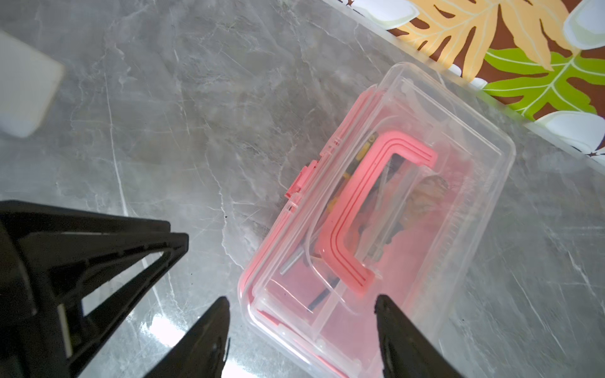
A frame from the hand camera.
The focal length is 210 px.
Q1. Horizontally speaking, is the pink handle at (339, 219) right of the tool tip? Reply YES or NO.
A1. YES.

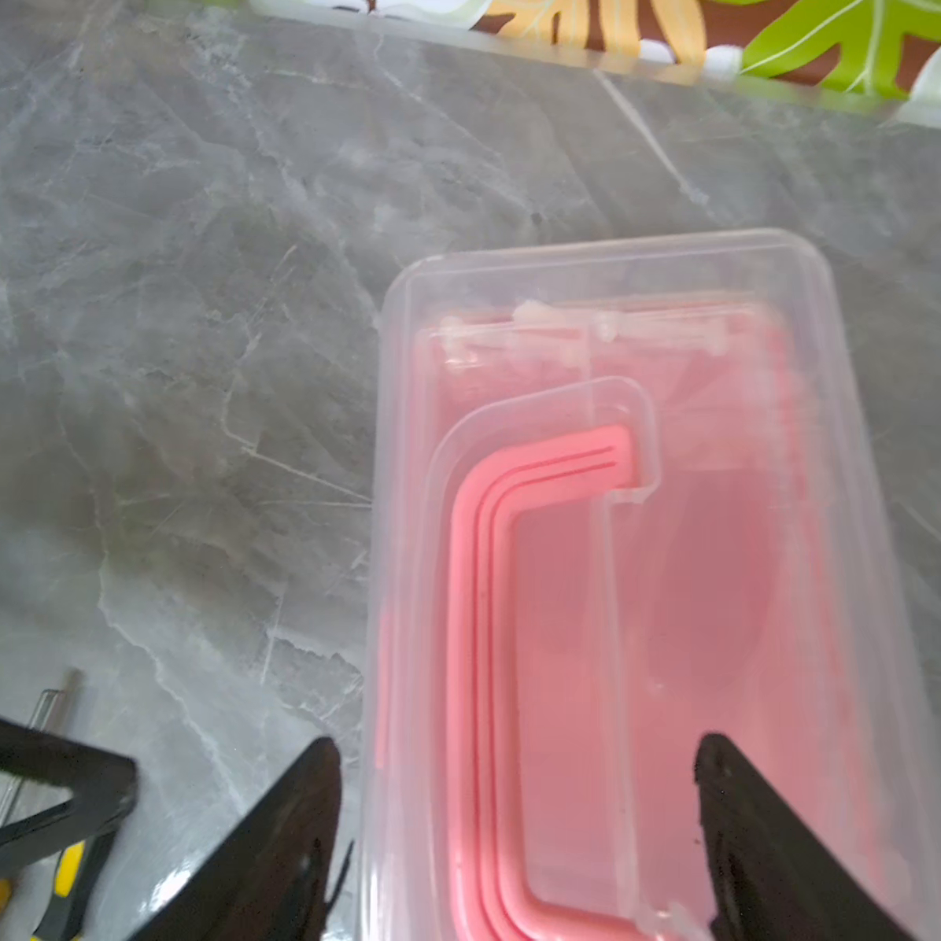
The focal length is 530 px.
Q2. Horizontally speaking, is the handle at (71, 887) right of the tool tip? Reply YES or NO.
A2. NO.

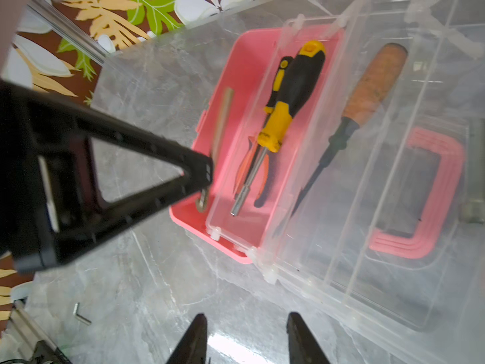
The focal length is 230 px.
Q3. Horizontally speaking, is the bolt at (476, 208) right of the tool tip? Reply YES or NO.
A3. YES.

